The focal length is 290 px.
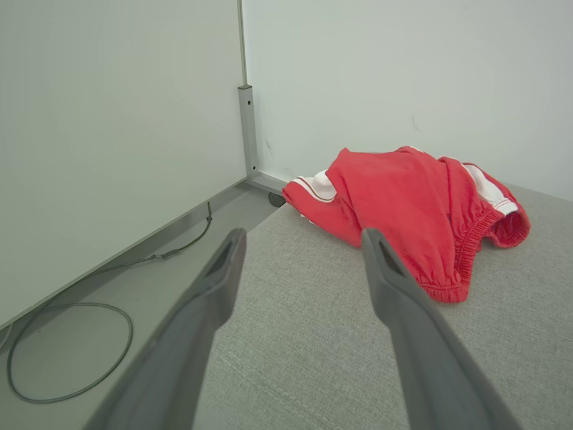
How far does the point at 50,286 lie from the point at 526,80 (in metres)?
1.032

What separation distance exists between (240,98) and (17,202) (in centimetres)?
58.7

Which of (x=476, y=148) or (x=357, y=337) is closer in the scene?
(x=357, y=337)

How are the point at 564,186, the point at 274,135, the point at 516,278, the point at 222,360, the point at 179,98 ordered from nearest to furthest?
the point at 222,360 → the point at 516,278 → the point at 564,186 → the point at 179,98 → the point at 274,135

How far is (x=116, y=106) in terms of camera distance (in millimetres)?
599

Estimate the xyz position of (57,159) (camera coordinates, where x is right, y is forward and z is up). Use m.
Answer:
(-0.430, 0.547, 0.105)

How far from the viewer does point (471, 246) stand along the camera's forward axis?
28.4cm

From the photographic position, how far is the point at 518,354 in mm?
233

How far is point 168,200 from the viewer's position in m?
0.793

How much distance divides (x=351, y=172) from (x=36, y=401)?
0.703 m

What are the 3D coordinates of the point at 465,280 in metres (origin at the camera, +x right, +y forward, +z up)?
(0.173, 0.276, -0.064)

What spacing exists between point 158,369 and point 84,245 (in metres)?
0.722

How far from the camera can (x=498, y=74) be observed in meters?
0.526

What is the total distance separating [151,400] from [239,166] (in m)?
0.960

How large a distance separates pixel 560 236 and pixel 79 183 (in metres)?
0.800

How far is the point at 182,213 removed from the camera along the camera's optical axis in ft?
2.798

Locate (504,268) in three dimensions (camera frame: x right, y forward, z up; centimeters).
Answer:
(23.0, 29.6, -5.7)

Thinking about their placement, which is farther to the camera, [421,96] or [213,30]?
[213,30]

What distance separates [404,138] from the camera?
69.7 cm

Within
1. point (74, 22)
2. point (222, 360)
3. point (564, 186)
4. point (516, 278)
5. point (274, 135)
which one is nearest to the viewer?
point (222, 360)

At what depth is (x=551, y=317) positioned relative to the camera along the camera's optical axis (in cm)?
25.1

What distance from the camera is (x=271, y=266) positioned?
328mm

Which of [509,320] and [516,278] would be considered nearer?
[509,320]
